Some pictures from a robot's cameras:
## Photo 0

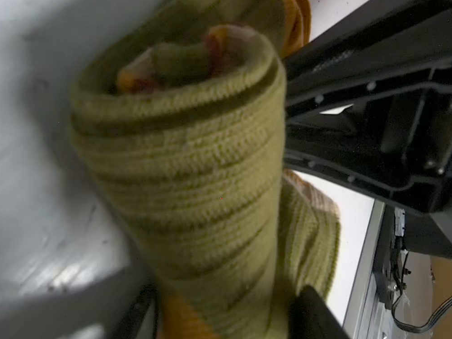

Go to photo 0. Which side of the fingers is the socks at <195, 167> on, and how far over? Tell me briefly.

Just about 0.5 cm to the left.

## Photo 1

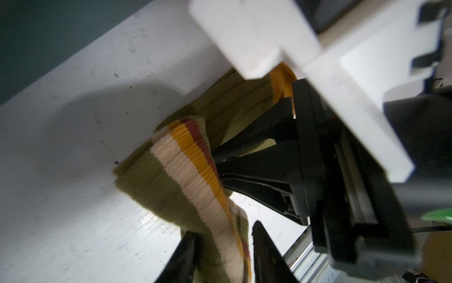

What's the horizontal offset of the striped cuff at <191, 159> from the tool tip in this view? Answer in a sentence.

It's 1.5 cm to the left.

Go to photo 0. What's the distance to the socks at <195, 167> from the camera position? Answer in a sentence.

It's roughly 6.3 cm from the lens.

